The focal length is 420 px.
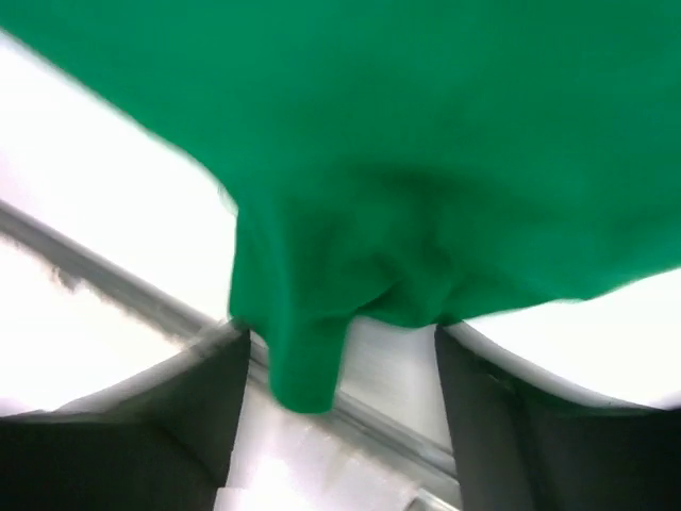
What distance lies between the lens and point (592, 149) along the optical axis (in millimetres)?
150

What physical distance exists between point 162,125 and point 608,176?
208 millimetres

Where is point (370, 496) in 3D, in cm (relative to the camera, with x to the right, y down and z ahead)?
(1.5, 14.3, 25.0)

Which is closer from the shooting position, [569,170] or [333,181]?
[569,170]

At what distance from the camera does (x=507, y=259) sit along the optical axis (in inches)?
6.59

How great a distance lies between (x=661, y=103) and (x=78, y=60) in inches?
11.05

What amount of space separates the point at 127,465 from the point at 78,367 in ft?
0.970

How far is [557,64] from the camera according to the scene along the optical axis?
0.146 m

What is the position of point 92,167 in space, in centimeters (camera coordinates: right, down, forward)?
(-16.0, -5.7, 26.1)

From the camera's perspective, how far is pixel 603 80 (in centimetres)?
14.4

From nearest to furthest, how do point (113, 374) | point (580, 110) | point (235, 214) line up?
point (580, 110)
point (235, 214)
point (113, 374)

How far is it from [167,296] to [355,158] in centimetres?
16.2

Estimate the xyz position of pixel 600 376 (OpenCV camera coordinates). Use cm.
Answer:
(11.8, 5.4, 19.1)

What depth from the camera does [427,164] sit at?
0.168 m

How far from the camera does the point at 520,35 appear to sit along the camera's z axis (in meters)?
0.146

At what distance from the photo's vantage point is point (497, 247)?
168 millimetres

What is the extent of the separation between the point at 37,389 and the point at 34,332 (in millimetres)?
51

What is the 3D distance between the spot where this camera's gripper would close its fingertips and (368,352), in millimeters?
86

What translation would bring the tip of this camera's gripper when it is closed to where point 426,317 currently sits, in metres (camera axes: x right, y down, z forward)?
(0.038, 0.004, 0.041)

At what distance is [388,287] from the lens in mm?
188

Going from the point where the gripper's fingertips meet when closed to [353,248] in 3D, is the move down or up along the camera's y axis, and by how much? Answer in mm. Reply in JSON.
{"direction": "up", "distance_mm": 28}

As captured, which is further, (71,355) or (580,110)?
(71,355)

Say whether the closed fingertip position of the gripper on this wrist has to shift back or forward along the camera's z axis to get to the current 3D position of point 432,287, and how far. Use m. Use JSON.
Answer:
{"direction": "forward", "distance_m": 0.034}

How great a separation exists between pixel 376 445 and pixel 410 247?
0.420ft

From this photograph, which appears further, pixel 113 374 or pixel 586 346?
pixel 113 374

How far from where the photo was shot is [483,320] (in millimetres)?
203

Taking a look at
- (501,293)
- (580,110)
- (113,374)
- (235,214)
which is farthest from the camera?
(113,374)
